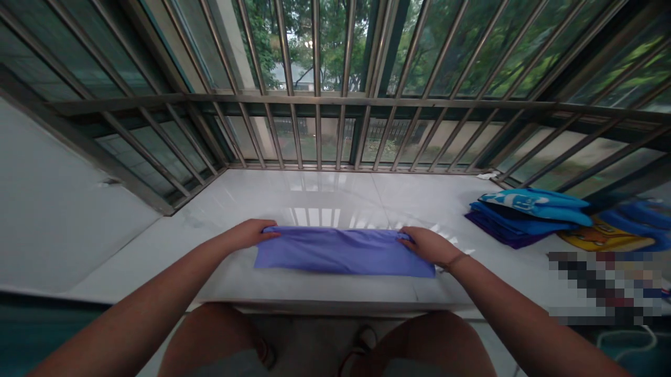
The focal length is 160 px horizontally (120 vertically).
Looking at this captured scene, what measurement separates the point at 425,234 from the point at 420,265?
124 millimetres

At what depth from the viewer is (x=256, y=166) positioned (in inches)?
35.58

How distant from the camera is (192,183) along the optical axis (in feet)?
2.411

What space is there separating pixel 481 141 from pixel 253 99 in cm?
111.7

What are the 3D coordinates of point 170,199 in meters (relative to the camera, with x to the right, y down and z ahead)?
(-0.618, 0.084, 0.624)

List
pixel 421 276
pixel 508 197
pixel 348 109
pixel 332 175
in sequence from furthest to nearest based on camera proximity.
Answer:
1. pixel 332 175
2. pixel 348 109
3. pixel 508 197
4. pixel 421 276

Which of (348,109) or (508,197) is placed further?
(348,109)

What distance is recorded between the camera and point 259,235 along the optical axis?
1.361ft

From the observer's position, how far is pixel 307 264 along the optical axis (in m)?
0.425

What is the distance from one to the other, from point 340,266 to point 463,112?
2.883ft

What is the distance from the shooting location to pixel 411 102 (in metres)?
0.618

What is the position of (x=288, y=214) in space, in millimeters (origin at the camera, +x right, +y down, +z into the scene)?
(-347, 335, 1330)

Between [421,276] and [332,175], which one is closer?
[421,276]

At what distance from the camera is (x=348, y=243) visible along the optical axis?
46.1 centimetres

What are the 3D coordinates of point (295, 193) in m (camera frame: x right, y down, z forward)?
(-0.232, 0.088, 1.081)

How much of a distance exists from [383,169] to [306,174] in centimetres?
43.7

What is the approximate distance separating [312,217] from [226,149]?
0.879 meters

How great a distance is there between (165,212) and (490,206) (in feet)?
3.844

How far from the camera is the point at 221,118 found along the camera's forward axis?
2.204 feet

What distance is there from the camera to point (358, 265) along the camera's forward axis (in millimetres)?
425

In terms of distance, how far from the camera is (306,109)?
2.352 ft

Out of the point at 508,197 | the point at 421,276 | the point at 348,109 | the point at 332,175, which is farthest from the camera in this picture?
the point at 332,175

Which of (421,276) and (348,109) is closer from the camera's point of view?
(421,276)
